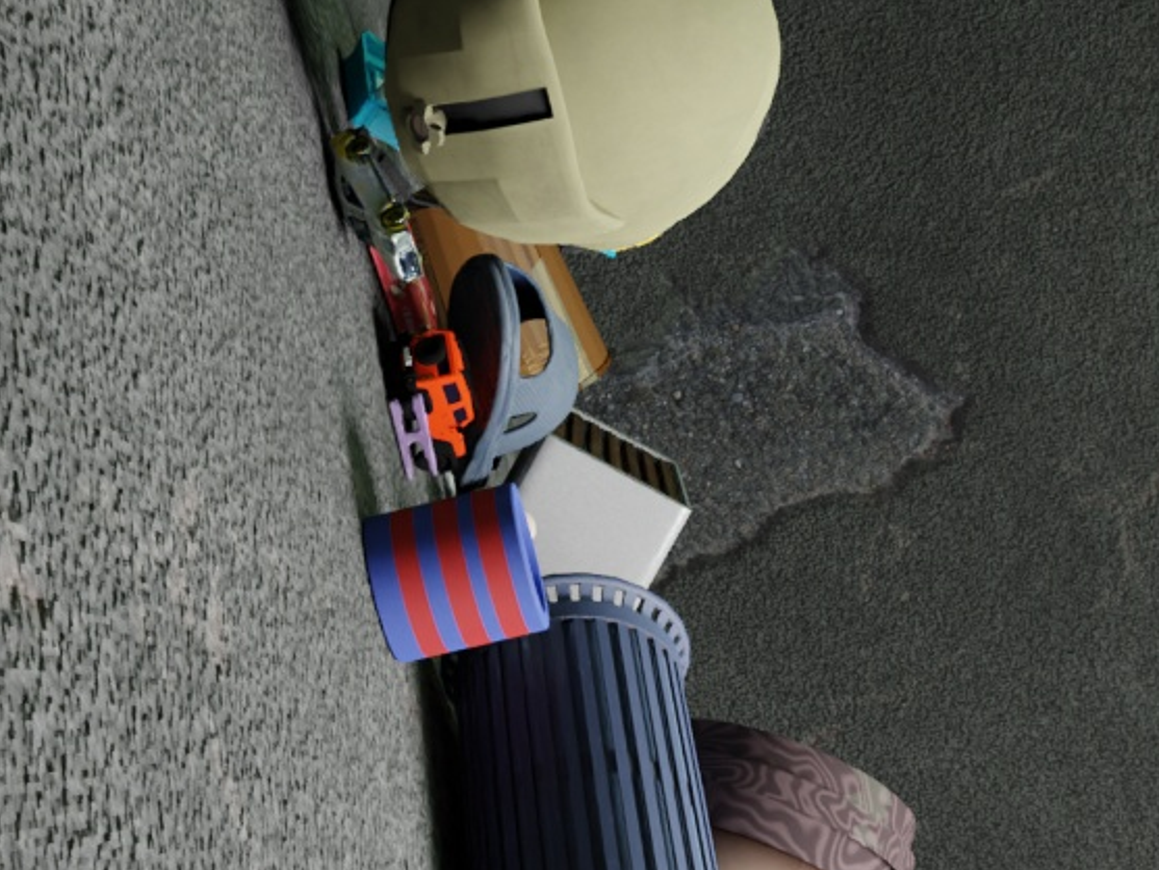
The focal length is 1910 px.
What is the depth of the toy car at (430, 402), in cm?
118.5
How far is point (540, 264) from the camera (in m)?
1.386
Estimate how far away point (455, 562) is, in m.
0.927
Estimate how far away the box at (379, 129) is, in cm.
132.9
